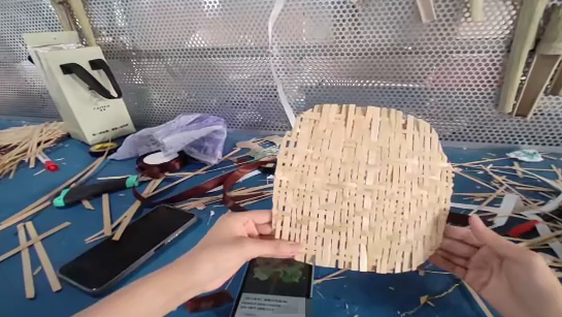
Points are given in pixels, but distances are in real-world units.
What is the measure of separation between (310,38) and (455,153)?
416mm

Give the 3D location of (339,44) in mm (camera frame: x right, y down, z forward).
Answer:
(114, -293, 611)

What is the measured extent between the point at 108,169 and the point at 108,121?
0.211 m

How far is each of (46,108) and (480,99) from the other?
1323 mm

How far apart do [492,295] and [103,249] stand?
0.437m

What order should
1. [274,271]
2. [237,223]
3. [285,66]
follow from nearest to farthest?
[237,223] → [274,271] → [285,66]

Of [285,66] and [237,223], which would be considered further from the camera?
[285,66]

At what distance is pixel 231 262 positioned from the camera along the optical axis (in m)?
0.296

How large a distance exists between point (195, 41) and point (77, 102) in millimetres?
319

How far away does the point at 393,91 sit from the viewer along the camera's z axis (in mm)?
641

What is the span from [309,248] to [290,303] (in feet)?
0.244

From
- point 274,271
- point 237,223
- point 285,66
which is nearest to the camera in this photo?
point 237,223

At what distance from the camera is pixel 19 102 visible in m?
1.186

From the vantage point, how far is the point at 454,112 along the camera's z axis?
0.641 metres

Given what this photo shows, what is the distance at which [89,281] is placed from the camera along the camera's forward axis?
38.4 centimetres

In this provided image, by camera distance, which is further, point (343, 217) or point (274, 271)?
point (274, 271)

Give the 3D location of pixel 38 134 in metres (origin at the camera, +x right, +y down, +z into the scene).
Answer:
(-0.635, -0.086, 0.840)

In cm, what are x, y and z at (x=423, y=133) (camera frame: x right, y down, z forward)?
(14.9, -3.6, 33.8)

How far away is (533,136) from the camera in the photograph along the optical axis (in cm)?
63.0

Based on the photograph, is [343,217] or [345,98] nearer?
[343,217]

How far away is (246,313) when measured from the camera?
0.325 meters

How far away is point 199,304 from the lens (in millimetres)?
345

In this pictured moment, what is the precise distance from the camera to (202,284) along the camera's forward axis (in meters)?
0.296
